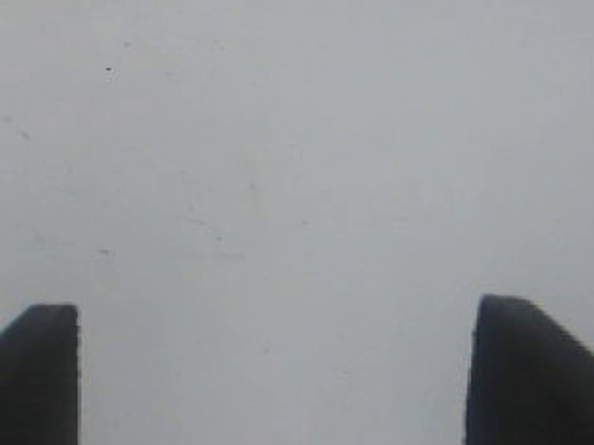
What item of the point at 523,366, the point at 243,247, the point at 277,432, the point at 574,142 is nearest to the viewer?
the point at 523,366

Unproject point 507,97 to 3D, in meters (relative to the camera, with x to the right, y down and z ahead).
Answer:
(0.107, -0.063, 0.480)

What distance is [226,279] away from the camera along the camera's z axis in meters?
0.413

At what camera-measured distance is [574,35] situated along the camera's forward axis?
19.99 inches

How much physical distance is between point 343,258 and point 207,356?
2.94 inches

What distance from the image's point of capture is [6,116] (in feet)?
1.522

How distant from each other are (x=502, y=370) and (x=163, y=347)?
296 millimetres

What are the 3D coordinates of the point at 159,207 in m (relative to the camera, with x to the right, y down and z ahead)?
(-0.063, -0.007, 0.434)

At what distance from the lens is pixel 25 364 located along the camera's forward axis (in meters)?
0.099

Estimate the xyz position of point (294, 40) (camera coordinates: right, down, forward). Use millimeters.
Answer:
(-1, -97, 500)

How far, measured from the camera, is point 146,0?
0.515m

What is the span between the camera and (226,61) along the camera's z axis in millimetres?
489

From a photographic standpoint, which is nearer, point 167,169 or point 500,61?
point 167,169

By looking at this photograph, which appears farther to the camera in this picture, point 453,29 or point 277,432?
point 453,29

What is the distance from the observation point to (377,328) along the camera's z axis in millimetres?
401

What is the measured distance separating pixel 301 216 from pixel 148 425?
116mm

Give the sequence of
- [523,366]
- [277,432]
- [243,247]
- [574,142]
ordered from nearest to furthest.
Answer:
[523,366]
[277,432]
[243,247]
[574,142]

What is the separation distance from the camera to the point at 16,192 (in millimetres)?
437

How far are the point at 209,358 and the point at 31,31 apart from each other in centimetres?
22.0

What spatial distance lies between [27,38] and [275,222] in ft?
0.587

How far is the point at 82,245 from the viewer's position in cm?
42.1

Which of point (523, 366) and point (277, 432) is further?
point (277, 432)

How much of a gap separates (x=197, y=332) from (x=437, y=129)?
159mm
